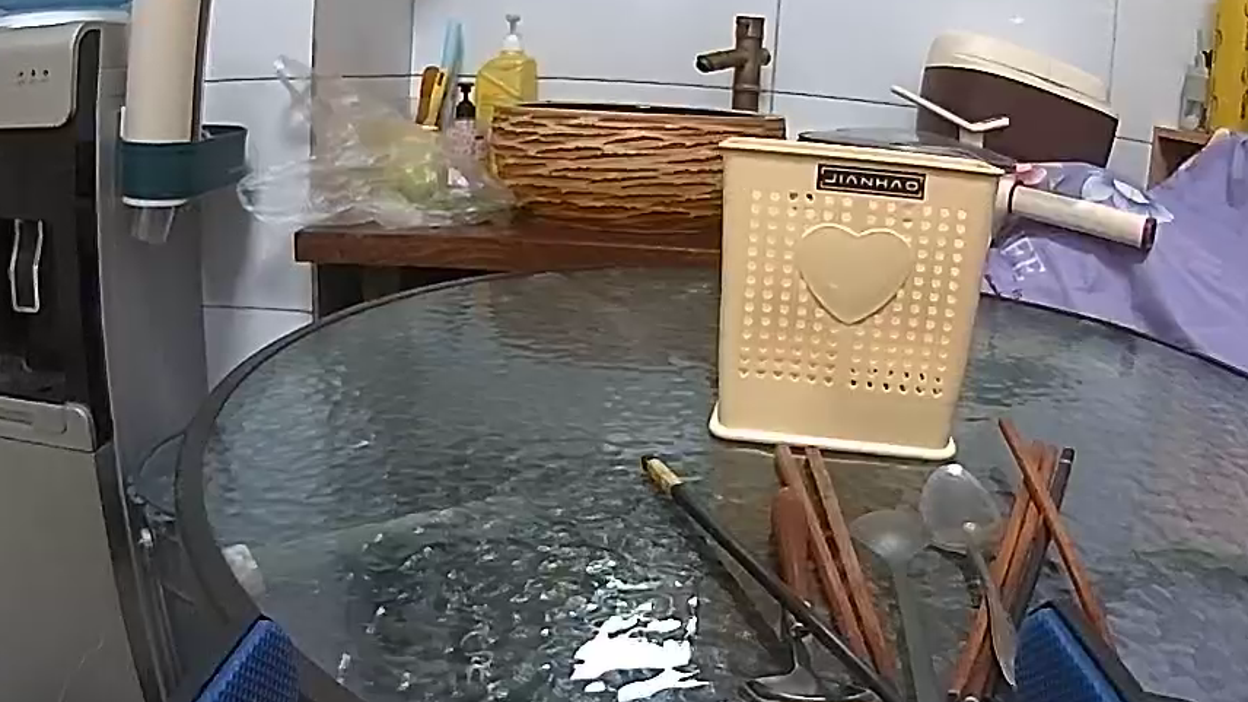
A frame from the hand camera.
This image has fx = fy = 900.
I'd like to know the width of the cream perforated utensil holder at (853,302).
13.1 centimetres

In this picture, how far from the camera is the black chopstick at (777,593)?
32.4 centimetres

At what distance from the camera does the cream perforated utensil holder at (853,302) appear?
44.4 centimetres

